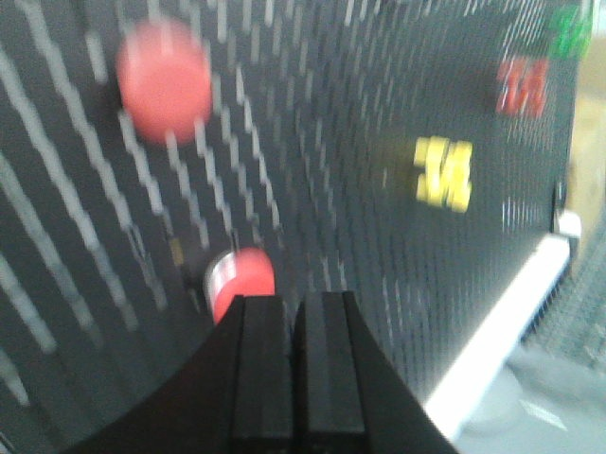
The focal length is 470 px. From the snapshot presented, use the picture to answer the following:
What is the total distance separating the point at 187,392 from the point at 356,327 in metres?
0.037

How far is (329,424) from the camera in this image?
0.070 meters

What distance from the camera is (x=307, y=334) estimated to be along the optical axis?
3.60 inches

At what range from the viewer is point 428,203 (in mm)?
413

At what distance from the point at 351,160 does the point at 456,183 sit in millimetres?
86

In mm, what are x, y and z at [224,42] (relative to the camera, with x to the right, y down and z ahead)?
(-33, -78, 222)

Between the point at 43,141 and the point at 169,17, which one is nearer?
the point at 43,141

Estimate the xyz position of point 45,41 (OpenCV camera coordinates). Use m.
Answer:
(-0.089, -0.059, 0.168)

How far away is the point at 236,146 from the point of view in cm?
24.1

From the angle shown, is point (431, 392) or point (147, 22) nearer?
point (147, 22)

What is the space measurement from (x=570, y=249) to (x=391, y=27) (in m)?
0.599

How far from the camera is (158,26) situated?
19.8 cm

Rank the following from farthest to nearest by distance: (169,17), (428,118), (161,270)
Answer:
(428,118) → (161,270) → (169,17)

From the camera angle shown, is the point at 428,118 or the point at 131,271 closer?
the point at 131,271

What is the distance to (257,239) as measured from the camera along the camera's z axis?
0.266m

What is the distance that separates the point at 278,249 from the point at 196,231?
0.209ft

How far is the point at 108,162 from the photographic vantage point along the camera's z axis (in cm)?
19.5

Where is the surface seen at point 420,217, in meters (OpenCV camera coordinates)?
(0.110, 0.009, 0.407)

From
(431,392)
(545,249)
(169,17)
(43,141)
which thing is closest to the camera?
(43,141)

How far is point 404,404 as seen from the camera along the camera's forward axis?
0.242 feet

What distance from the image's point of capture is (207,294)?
23.9 centimetres

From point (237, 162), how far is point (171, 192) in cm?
4.0

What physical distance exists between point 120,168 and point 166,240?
4.2 centimetres
